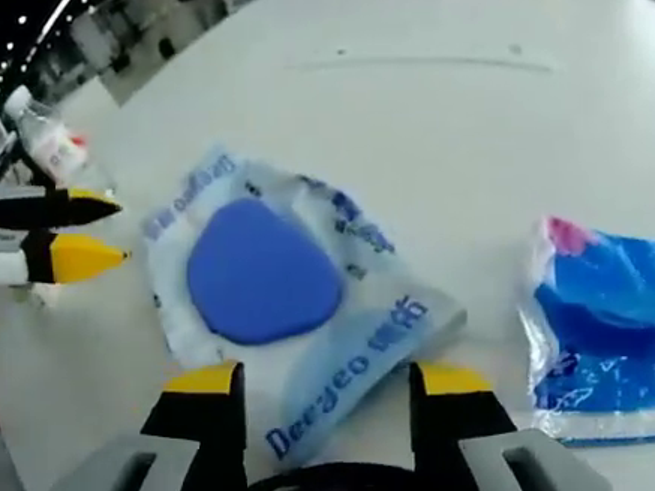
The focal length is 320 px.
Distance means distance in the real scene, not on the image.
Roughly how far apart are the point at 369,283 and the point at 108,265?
0.493 ft

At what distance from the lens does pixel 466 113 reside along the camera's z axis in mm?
207

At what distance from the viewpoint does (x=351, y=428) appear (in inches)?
4.85

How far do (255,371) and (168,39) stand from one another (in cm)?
476.4

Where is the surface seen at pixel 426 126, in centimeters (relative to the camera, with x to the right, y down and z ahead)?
(7.2, -8.6, 21.0)

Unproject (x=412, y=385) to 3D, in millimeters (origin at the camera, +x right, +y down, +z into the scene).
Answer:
(29, 48, 98)

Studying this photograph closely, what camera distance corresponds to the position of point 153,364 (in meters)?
0.169

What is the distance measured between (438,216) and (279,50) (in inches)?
14.35

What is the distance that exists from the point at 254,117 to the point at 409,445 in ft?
0.969

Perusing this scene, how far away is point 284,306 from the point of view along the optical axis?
15.3cm

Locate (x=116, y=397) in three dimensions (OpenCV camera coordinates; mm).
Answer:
(-142, 106, 162)

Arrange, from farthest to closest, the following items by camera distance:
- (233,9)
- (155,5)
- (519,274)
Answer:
(155,5)
(233,9)
(519,274)

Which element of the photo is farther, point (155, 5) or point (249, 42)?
point (155, 5)

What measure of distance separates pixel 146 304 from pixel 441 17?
1.516 feet

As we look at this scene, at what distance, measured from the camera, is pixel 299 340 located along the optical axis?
0.479 feet

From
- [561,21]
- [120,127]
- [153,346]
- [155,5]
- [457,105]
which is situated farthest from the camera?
[155,5]

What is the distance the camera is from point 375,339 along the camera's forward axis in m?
0.128

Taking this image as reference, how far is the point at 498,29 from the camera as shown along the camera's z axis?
27.1 centimetres

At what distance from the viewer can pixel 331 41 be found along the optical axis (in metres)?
0.351

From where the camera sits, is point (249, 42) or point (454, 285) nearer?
point (454, 285)

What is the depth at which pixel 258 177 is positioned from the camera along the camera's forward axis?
0.217m

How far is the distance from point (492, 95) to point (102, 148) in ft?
1.839

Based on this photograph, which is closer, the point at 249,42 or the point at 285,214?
the point at 285,214
